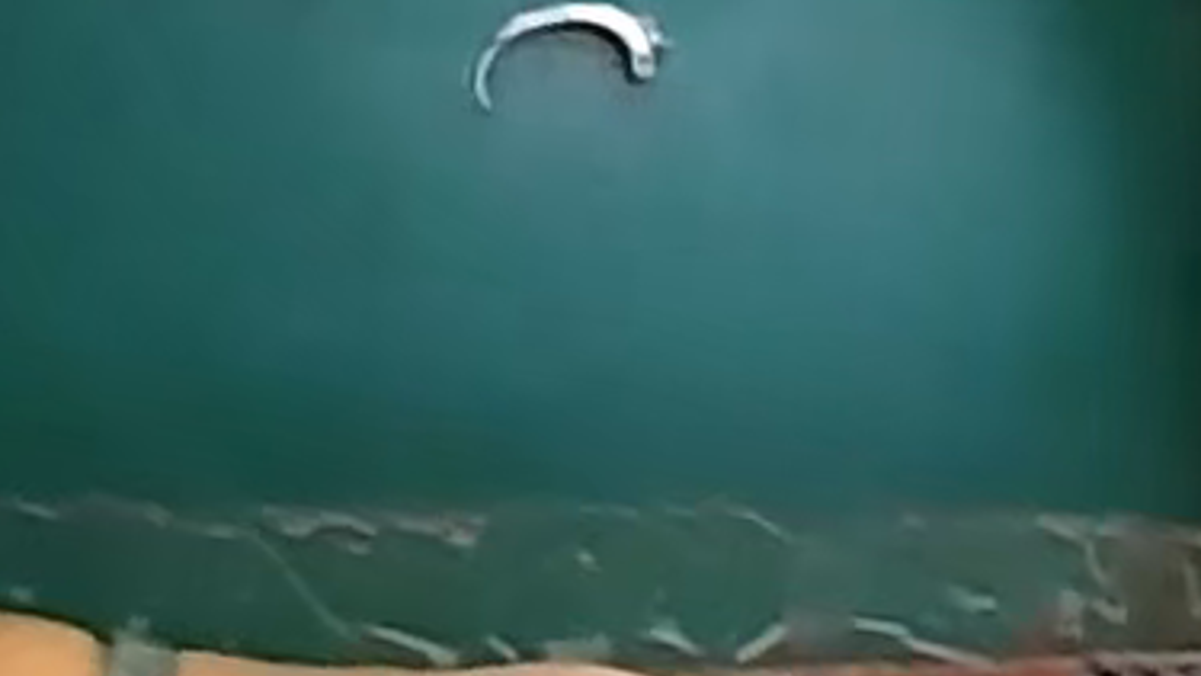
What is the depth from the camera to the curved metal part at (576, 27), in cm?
25.9
